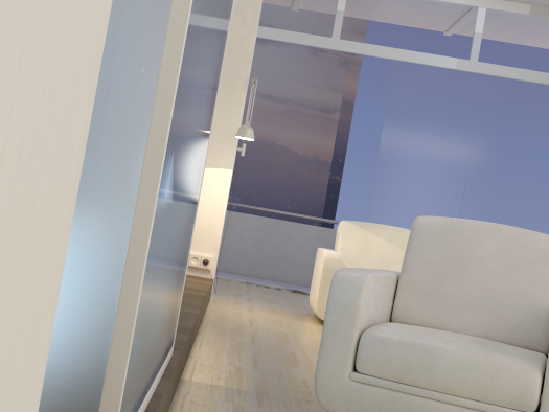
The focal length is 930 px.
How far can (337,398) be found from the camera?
345 centimetres

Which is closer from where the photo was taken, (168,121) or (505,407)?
(168,121)

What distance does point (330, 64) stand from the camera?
56.6 feet

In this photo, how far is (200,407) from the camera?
335 cm

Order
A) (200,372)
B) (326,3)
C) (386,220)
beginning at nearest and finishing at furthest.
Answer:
(200,372) < (386,220) < (326,3)

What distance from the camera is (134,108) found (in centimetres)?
169

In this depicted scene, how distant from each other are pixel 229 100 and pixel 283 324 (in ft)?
6.75

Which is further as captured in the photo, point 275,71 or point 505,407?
point 275,71

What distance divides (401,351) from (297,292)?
6951mm

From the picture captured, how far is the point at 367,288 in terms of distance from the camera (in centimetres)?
349

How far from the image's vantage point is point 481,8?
10453 mm

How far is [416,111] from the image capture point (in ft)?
34.2

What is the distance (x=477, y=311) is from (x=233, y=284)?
6.12 metres

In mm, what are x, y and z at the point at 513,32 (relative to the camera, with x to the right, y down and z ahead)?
(2894, -2106, 11486)

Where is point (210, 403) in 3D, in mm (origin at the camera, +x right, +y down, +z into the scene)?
(-238, 729, 3455)

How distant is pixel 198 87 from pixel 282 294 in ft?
24.9

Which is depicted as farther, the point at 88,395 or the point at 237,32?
the point at 237,32

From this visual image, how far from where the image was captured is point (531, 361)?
334cm

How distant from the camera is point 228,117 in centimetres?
775

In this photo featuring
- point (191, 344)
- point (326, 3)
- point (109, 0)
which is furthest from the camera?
point (326, 3)

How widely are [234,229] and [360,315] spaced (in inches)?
316

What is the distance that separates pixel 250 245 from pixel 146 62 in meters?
9.78

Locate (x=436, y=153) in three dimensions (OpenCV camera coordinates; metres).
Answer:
(1.78, -0.59, 10.43)
